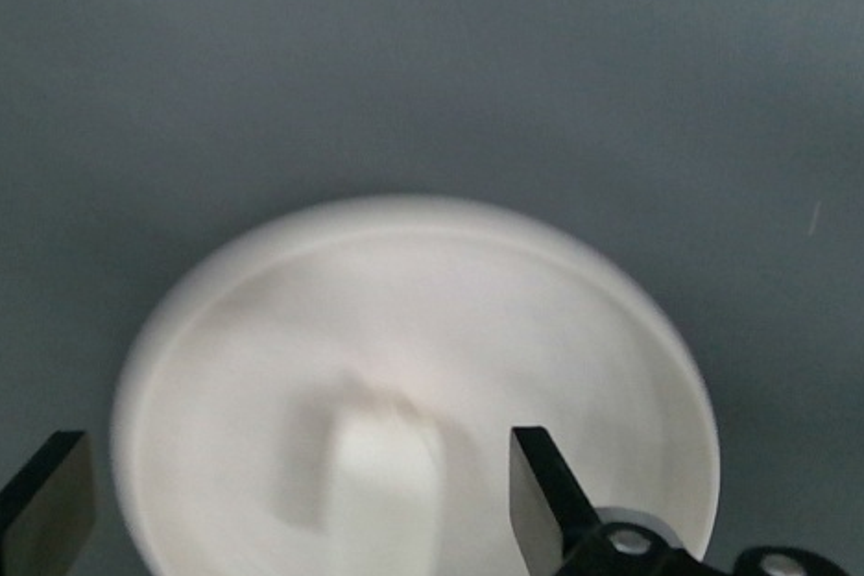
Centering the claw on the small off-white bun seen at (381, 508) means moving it 2.2 cm right and 6.2 cm down.
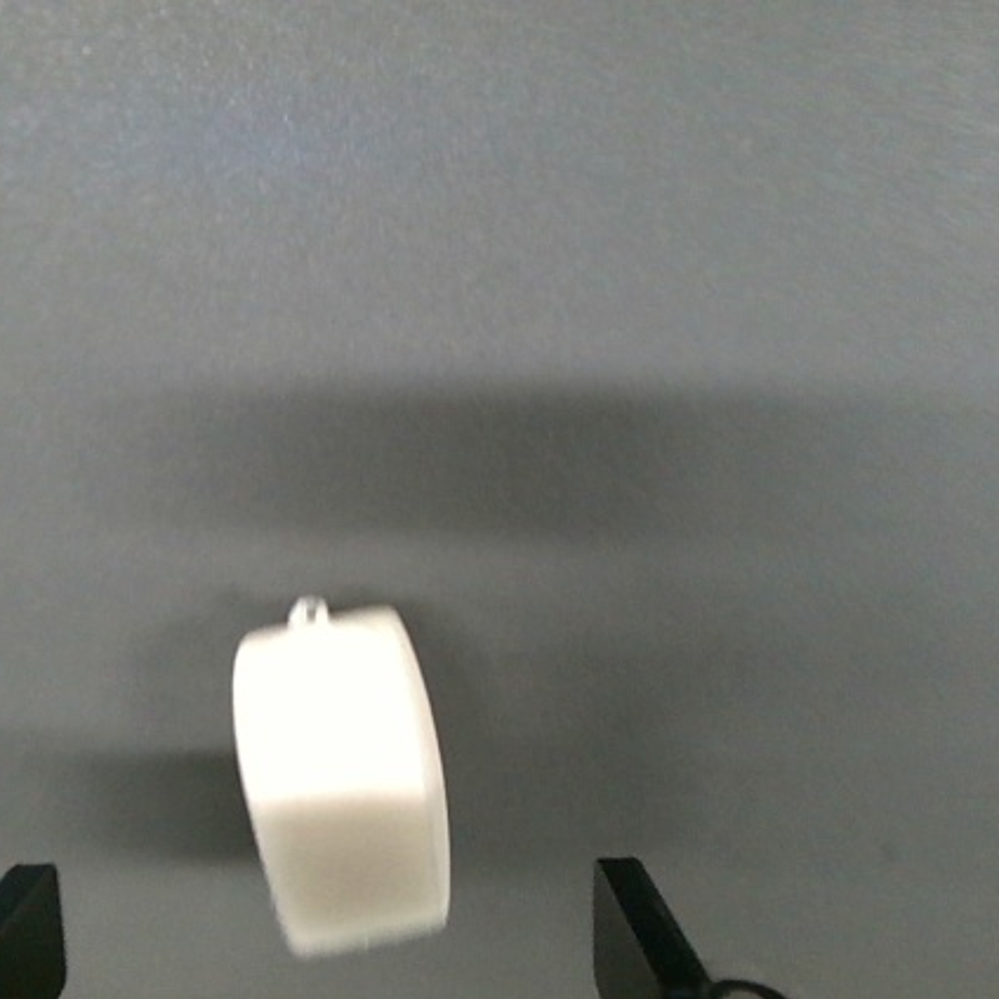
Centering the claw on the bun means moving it 0.2 cm right and 2.5 cm up.
